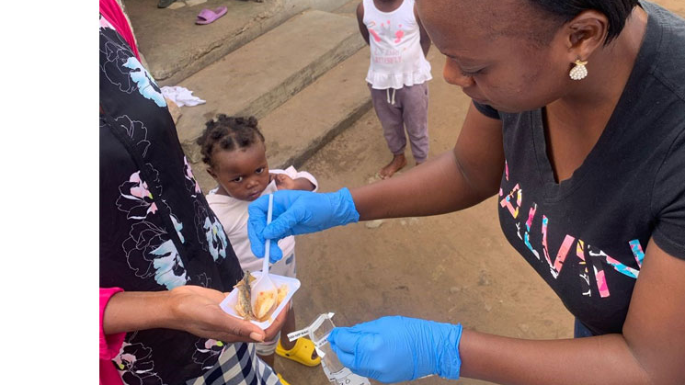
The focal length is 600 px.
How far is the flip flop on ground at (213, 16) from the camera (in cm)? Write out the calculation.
Edges: (196, 17), (226, 13)
Actual size ≈ 25.4 cm
Size in pixels = √((226 - 196)² + (17 - 13)²) = 30 px
Distance from the camera = focal length × actual size / size in pixels = 600 × 25.4 / 30 = 508.0 cm
